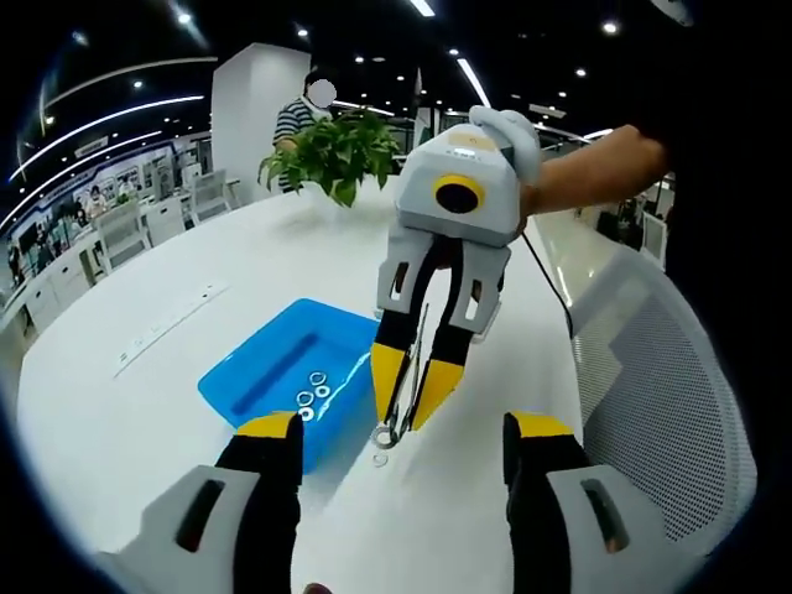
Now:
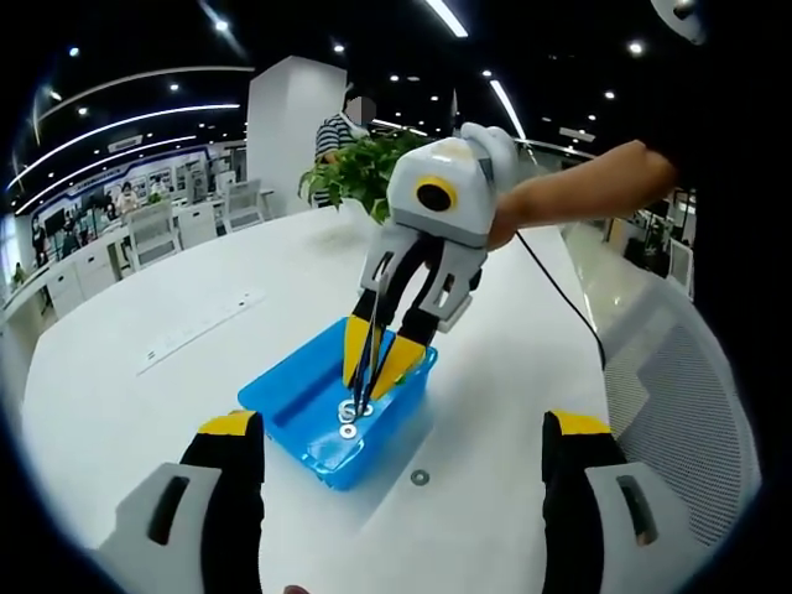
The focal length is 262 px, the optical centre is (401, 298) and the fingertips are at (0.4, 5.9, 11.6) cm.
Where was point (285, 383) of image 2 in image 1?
[244, 368]
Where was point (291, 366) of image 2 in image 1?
[248, 352]
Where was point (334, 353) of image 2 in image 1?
[292, 335]
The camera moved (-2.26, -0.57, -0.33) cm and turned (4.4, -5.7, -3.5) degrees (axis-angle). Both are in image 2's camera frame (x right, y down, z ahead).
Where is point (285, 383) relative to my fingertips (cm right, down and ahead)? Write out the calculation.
Same point in image 1: (244, 368)
Lens distortion: too large to triangulate
Estimated depth: about 23.5 cm
Right of the camera: about -11.7 cm
Down from the camera: about 8.5 cm
From the fingertips = (right, down, depth) - fingertips = (-11.7, 8.5, 23.5) - (0.4, 5.9, 11.6) = (-12.1, 2.6, 11.9) cm
Between the fingers? no
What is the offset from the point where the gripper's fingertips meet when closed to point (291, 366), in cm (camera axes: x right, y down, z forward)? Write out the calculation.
Same point in image 1: (248, 352)
Lens distortion: too large to triangulate
Estimated depth: about 24.0 cm
Right of the camera: about -11.1 cm
Down from the camera: about 6.8 cm
From the fingertips = (right, down, depth) - fingertips = (-11.1, 6.8, 24.0) - (0.4, 5.9, 11.6) = (-11.5, 0.9, 12.4) cm
Between the fingers? no
